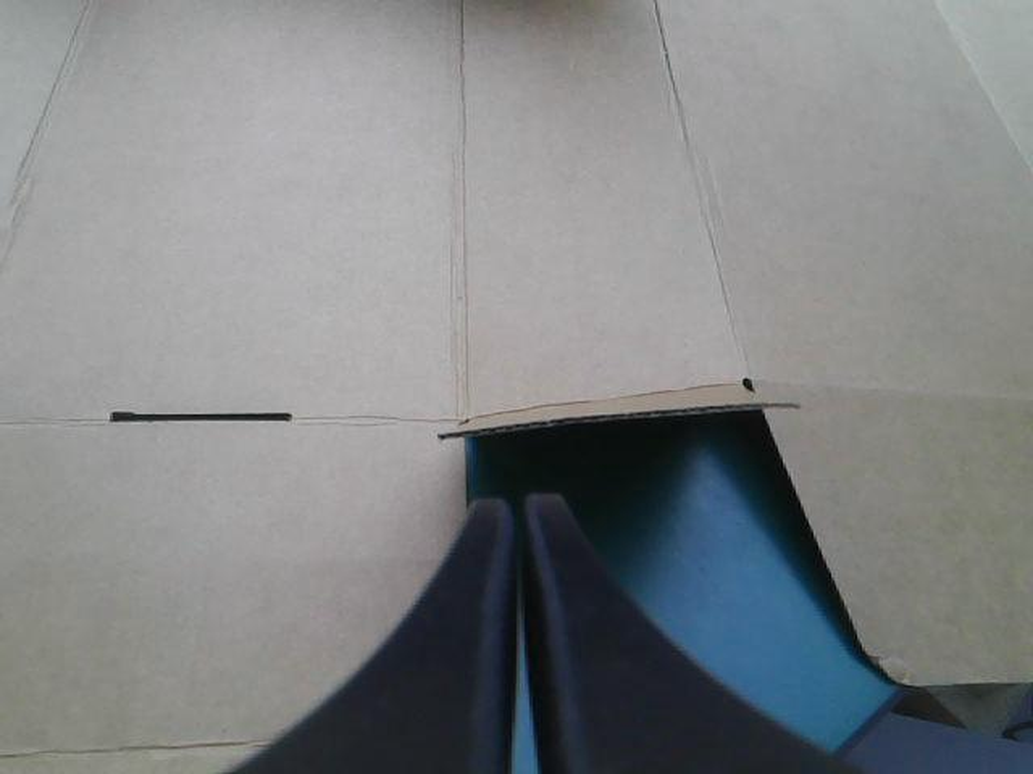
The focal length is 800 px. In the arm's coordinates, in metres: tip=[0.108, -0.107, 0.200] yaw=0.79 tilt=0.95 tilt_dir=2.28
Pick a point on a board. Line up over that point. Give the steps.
Board: at (259, 242)
Spot straight below the gripper: (466, 711)
Error right in the image: about -0.083 m
Error up in the image: about 0.169 m
Image right, in the arm's axes = (cos(yaw), sin(yaw)) = (cos(0.79), sin(0.79)) = (0.704, 0.710)
Image up, in the arm's axes = (-sin(yaw), cos(yaw)) = (-0.710, 0.704)
Move = error right * image right + error up * image up = -0.083 * (0.704, 0.710) + 0.169 * (-0.710, 0.704) = (-0.178, 0.060) m
New position = tip + move = (0.108, -0.107) + (-0.178, 0.060) = (-0.070, -0.047) m
Length of the move = sqrt((-0.178)^2 + 0.060^2) = 0.188 m
Lined up already (within 0.02 m)? 0.188 >= 0.02, so no
